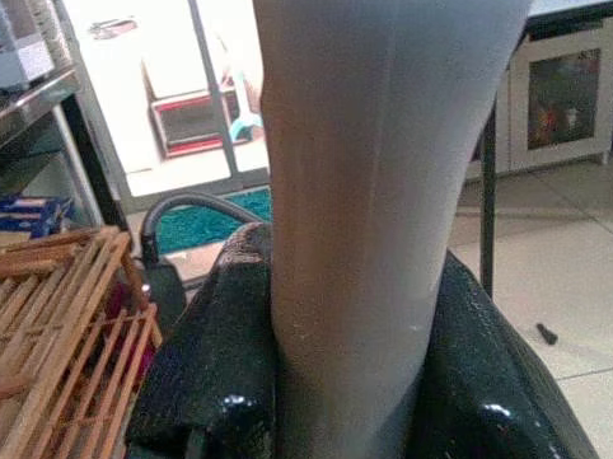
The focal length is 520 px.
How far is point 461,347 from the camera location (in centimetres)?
6.4

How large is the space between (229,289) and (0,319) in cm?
80.7

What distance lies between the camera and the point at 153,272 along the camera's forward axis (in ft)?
3.575

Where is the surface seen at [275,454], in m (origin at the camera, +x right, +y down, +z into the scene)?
(-0.004, 0.030, 0.070)

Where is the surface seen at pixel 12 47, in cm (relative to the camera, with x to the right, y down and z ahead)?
(-66.6, -41.1, 112.8)

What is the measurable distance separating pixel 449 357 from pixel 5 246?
104.6 cm

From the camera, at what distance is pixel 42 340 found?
673 millimetres

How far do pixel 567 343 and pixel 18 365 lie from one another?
979 mm

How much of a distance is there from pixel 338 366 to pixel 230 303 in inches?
0.64

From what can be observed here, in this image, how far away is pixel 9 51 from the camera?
3.687ft

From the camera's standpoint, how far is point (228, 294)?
0.069 m

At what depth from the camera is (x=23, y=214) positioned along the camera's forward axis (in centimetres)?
103.9

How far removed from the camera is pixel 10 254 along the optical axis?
85.7 centimetres

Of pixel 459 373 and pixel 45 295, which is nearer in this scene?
pixel 459 373

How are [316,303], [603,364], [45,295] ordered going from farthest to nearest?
[603,364] > [45,295] > [316,303]

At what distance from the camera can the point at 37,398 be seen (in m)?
0.596

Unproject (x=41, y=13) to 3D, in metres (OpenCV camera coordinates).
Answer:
(-0.692, -0.564, 1.301)

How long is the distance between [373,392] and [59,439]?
88.0 centimetres

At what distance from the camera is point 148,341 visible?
3.441ft

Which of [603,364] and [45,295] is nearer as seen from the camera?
[45,295]

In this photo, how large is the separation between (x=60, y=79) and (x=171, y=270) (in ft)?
2.075

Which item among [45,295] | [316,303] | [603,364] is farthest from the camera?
[603,364]

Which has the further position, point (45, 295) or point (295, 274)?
point (45, 295)
